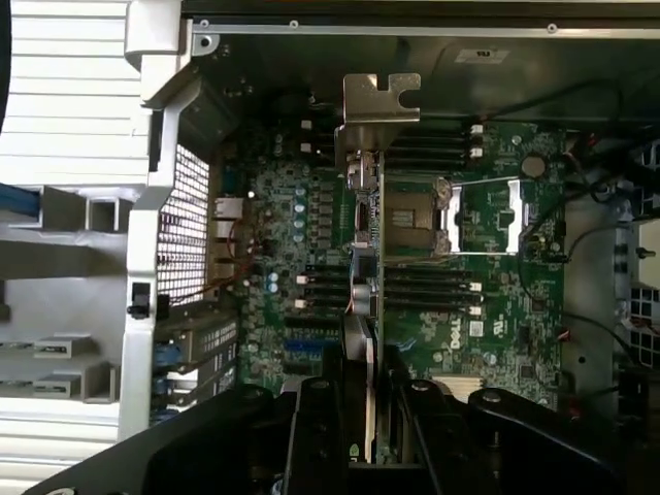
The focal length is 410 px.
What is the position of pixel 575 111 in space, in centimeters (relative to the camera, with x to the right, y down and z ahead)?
(20.3, -11.6, 33.1)

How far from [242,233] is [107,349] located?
0.174m

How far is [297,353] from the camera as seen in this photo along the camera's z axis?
360mm

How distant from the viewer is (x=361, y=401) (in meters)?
0.136

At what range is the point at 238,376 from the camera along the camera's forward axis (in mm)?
365

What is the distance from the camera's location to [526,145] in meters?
0.354

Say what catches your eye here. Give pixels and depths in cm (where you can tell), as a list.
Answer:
- motherboard [495,309]: 35.1 cm
- gpu [363,299]

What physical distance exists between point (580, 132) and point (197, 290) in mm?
357

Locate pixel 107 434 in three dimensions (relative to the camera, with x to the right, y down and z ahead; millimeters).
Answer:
(-213, 175, 385)

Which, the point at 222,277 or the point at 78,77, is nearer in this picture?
the point at 222,277

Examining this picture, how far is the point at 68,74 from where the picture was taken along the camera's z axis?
0.406m

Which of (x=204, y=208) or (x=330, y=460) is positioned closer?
(x=330, y=460)

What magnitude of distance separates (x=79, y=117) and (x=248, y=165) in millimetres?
190

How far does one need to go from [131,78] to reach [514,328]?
0.433m

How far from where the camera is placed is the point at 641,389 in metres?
0.305

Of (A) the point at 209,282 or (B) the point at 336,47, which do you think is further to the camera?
(A) the point at 209,282

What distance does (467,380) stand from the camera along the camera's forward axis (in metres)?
0.344

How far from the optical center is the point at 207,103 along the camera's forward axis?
0.258 metres
